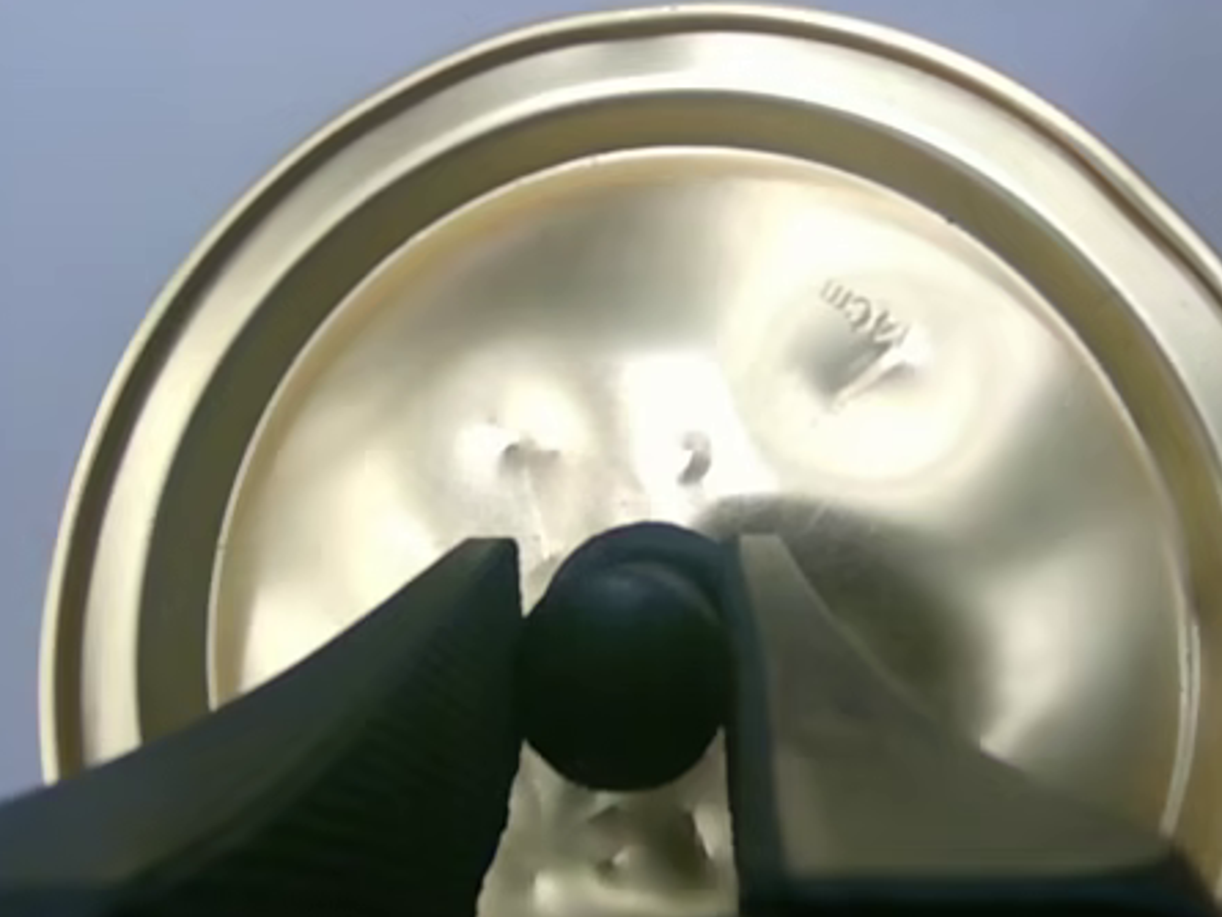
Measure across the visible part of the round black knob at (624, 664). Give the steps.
Actual size ≈ 3.0 cm
Opposite edges: (624, 528), (624, 792)
Apparent size = 792 - 528 = 264 px
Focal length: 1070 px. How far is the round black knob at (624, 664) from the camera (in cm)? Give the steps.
Distance from the camera = focal length × actual size / apparent size = 1070 × 3.0 / 264 = 12.2 cm
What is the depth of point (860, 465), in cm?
14.5
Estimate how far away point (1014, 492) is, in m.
0.142
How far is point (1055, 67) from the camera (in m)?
0.359
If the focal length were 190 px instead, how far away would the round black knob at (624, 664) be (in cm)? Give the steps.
Distance from the camera = focal length × actual size / apparent size = 190 × 3.0 / 264 = 2.2 cm
